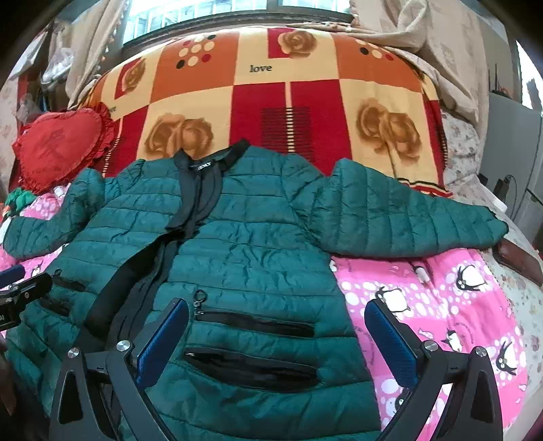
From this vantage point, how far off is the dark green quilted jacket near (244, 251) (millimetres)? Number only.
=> 274
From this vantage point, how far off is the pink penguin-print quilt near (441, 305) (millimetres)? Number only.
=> 232
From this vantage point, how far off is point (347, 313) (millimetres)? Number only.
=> 194
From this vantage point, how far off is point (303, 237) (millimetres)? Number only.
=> 308
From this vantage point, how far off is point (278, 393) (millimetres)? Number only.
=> 128
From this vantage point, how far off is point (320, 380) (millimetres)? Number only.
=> 139
